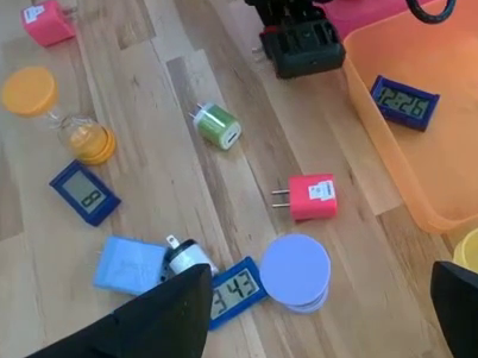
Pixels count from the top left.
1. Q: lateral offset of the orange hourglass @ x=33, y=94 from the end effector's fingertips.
left by 21.5 cm
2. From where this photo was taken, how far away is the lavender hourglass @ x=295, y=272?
approx. 23.5 cm
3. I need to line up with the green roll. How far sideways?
left by 8.1 cm
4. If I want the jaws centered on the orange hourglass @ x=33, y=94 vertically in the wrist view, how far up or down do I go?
up by 3.6 cm
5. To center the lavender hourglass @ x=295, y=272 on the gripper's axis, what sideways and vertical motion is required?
left by 0.9 cm; down by 6.3 cm
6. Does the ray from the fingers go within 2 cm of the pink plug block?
no
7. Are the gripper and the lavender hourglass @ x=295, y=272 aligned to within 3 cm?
no
